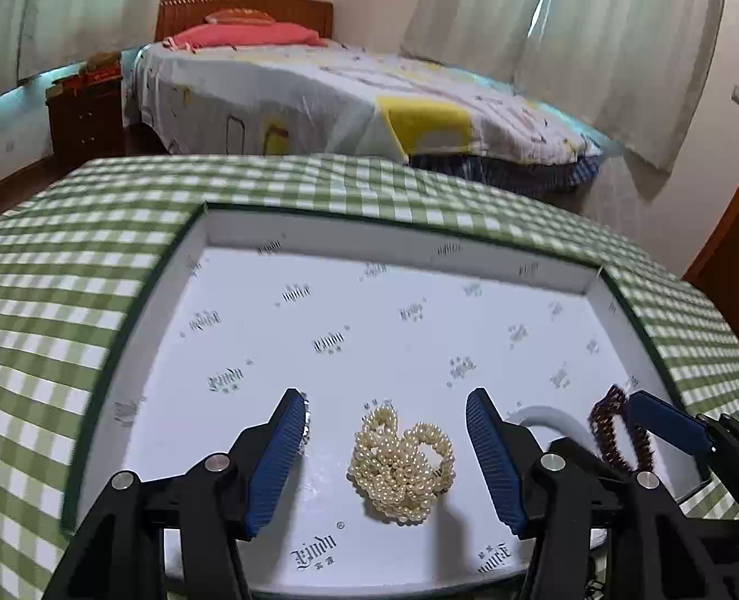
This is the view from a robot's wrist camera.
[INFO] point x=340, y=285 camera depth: 22 cm
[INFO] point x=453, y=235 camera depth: 24 cm
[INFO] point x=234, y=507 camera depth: 6 cm
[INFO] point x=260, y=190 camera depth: 29 cm
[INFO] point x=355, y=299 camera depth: 21 cm
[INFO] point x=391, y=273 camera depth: 24 cm
